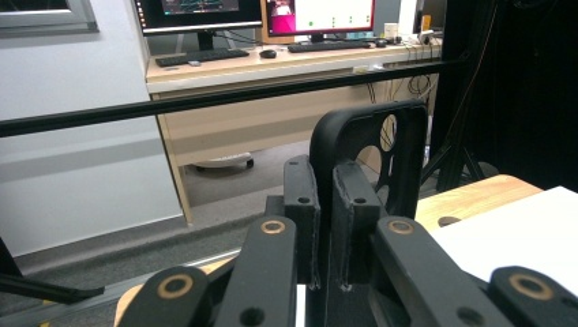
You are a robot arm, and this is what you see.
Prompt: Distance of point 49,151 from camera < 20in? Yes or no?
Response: no

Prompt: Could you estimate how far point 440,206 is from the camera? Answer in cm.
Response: 57.4cm

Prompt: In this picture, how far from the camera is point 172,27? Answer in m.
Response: 1.456m

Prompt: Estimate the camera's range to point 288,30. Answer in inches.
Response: 64.8in

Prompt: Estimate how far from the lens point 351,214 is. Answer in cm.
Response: 7.5cm

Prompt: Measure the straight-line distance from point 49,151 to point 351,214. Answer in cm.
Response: 141.5cm

